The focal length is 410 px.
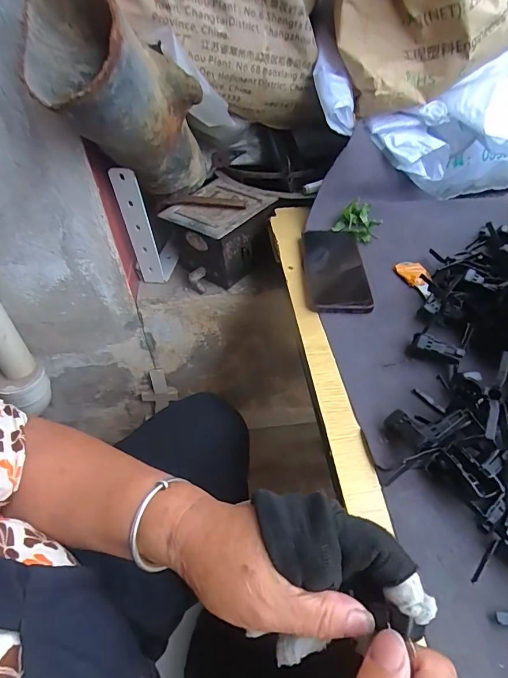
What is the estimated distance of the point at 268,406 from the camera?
0.914 meters

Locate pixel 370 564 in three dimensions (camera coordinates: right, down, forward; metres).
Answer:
(0.061, 0.118, 0.213)

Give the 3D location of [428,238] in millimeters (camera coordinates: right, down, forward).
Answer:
(261, -151, 609)

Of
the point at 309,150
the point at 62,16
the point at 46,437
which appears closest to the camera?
the point at 46,437

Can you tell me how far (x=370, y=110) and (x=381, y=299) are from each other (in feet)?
0.998

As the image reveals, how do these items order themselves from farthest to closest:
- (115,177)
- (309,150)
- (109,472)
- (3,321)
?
(309,150) > (3,321) > (115,177) > (109,472)

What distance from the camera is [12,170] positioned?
495mm

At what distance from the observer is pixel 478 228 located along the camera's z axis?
0.609 metres

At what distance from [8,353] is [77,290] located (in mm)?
145

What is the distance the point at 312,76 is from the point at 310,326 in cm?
38.5

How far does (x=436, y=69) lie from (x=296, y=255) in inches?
13.36

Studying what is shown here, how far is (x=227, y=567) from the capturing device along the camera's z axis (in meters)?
0.215

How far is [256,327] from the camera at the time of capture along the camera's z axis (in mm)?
717

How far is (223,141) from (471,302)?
46.1 cm

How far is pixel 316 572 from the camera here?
206 millimetres

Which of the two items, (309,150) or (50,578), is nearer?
(50,578)

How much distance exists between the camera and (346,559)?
21.6 centimetres

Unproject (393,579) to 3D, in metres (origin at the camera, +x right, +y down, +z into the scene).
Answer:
(0.072, 0.123, 0.208)

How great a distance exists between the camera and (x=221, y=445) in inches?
20.90

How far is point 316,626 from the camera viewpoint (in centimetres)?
20.2

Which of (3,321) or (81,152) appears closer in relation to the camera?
(81,152)

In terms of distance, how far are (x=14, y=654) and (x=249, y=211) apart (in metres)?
0.551

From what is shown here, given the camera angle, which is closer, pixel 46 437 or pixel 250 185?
pixel 46 437
